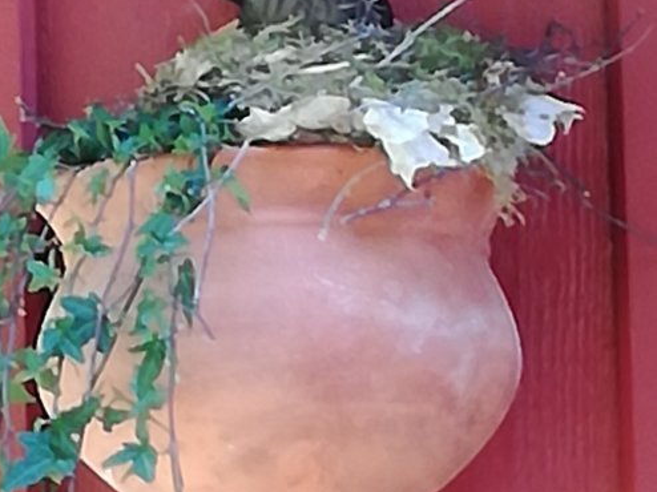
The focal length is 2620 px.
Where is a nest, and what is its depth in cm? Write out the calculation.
Location: (375, 96)
Endpoints: (144, 72), (579, 116)
Size in pixels = √((579 − 144)² + (116 − 72)²) = 437 px
Actual size ≈ 27.1 cm
Depth = focal length × actual size / size in pixels = 2620 × 27.1 / 437 = 162.5 cm
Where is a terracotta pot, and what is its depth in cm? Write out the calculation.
Location: (315, 345)
Endpoints: (84, 456), (487, 261)
Size in pixels = √((487 − 84)² + (456 − 261)²) = 448 px
Actual size ≈ 26.6 cm
Depth = focal length × actual size / size in pixels = 2620 × 26.6 / 448 = 155.6 cm
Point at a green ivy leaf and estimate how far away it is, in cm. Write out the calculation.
Location: (40, 460)
Endpoints: (1, 484), (72, 442)
Size in pixels = √((72 − 1)² + (484 − 442)²) = 82 px
Actual size ≈ 4.5 cm
Depth = focal length × actual size / size in pixels = 2620 × 4.5 / 82 = 143.8 cm
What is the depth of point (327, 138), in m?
1.58
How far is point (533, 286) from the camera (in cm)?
176.8
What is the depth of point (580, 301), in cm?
176.5
